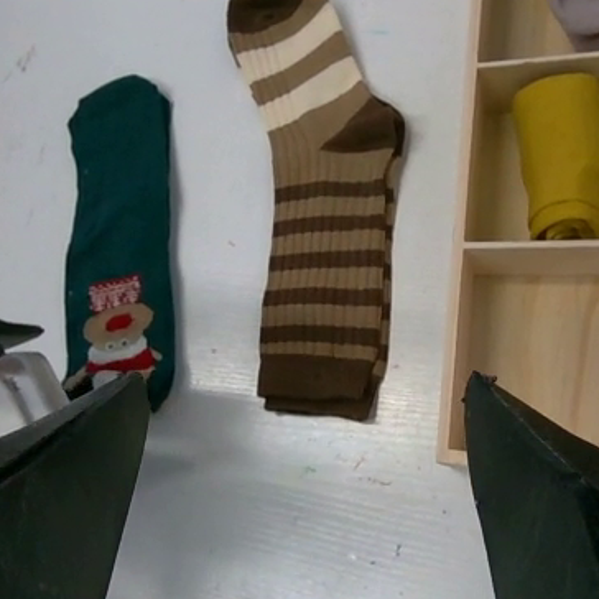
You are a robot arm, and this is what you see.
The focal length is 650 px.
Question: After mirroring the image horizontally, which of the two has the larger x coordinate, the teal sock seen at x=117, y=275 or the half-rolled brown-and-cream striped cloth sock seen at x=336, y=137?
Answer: the teal sock

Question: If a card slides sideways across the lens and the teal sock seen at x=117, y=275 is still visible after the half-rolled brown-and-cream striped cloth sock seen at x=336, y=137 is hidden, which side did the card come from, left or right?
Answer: right

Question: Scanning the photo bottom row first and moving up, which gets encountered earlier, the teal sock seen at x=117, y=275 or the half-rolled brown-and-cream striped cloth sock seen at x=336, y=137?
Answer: the teal sock

